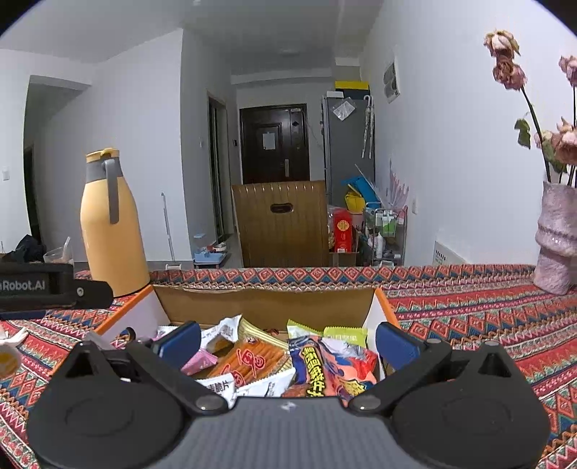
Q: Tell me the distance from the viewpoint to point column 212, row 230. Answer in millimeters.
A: Around 3373 millimeters.
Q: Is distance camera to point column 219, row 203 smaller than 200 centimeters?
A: Nope
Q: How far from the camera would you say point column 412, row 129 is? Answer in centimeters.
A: Its depth is about 152.7 centimeters.
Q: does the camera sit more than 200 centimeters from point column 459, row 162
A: Nope
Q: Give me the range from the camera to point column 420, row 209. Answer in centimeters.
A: Maybe 156.6 centimeters.
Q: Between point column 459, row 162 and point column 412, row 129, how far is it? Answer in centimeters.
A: Approximately 67.0 centimeters.
